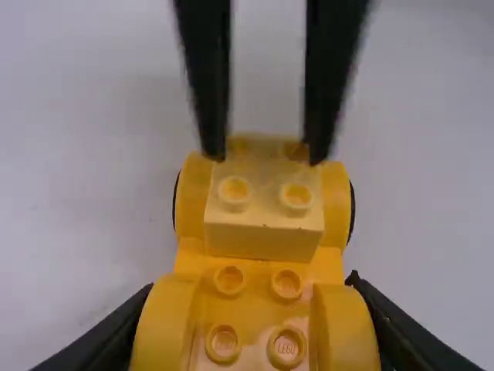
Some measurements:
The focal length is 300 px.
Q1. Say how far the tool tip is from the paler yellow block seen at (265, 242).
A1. 22 mm

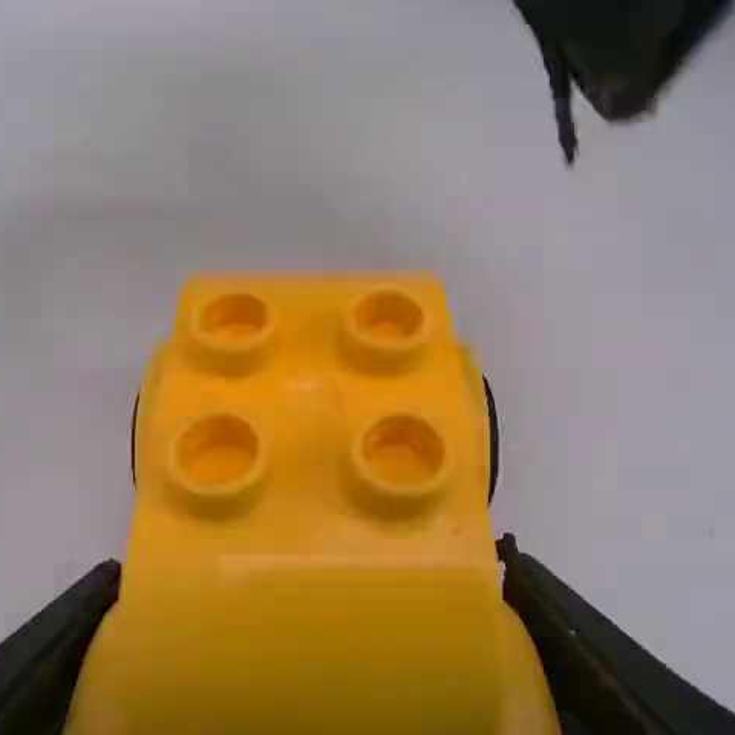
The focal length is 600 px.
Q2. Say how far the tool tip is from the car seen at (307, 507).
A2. 46 mm

